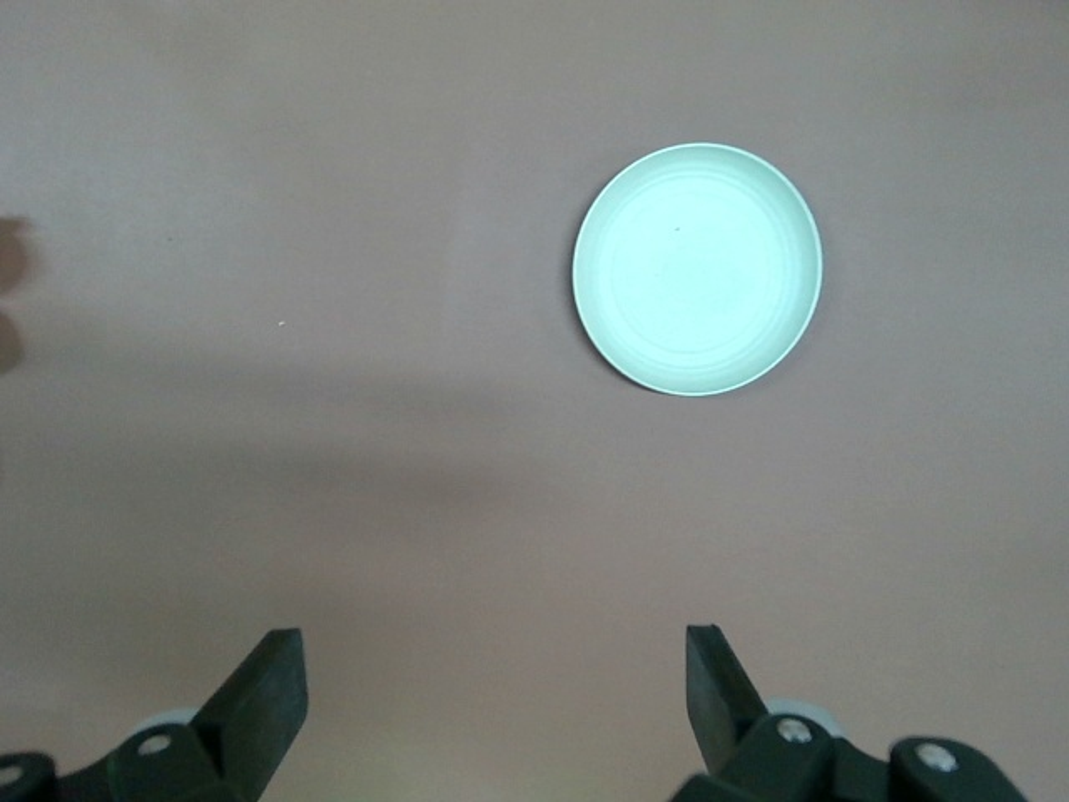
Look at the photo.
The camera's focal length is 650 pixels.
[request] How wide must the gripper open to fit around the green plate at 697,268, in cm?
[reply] 22.5 cm
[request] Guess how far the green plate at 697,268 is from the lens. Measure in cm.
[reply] 59.8 cm
